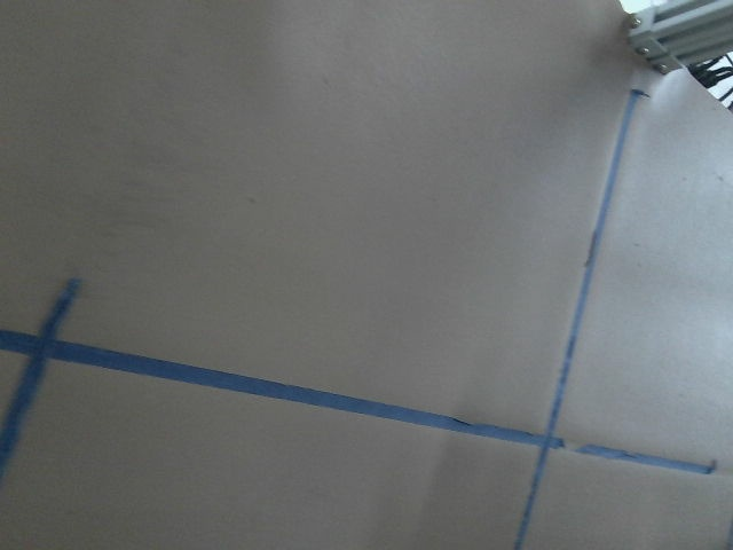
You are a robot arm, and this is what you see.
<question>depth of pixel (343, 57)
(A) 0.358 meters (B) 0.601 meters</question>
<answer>A</answer>
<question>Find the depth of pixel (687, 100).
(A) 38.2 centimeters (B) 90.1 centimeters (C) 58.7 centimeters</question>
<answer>C</answer>
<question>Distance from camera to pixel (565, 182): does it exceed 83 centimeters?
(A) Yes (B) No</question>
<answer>B</answer>
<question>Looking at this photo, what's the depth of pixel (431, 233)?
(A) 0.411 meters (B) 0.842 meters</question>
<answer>A</answer>
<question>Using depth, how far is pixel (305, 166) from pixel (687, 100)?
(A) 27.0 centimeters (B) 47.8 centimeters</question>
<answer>B</answer>
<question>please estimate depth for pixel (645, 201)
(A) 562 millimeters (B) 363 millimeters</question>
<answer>A</answer>
